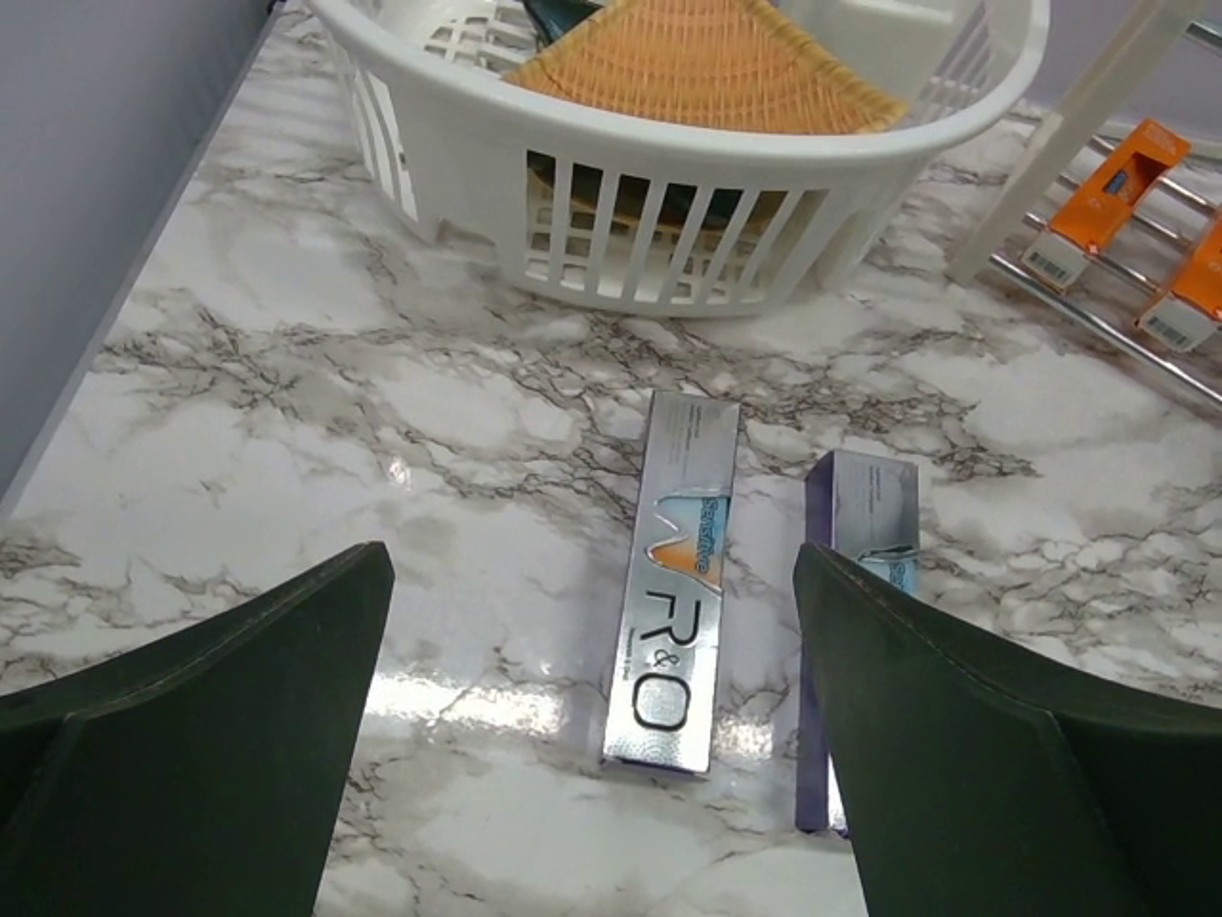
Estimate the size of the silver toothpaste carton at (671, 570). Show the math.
Actual span ≈ 18.2 cm
Opposite edges: (655, 766), (687, 397)
Span in pixels = √((687 - 655)² + (766 - 397)²) = 370 px
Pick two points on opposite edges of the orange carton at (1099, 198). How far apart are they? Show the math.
Actual span ≈ 3.6 cm
Opposite edges: (1083, 183), (1125, 221)
Span in pixels = √((1125 - 1083)² + (221 - 183)²) = 57 px
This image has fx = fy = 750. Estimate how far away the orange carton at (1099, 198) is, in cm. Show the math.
Distance from the camera = focal length · actual span / span in pixels = 750 · 3.6 / 57 = 47.4 cm
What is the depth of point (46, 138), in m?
0.395
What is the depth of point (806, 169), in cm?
32.4
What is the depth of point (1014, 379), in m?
0.484
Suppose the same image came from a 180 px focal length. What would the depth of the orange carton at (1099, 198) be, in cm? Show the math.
Distance from the camera = focal length · actual span / span in pixels = 180 · 3.6 / 57 = 11.4 cm
